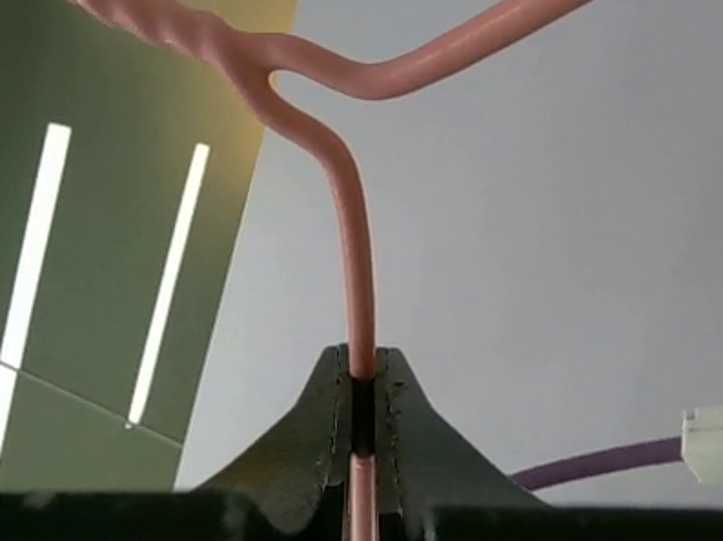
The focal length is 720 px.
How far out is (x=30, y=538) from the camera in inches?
1.27

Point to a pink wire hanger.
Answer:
(357, 246)

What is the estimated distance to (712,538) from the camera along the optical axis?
0.106 feet

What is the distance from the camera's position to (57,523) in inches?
1.31

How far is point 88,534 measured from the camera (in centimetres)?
3.3
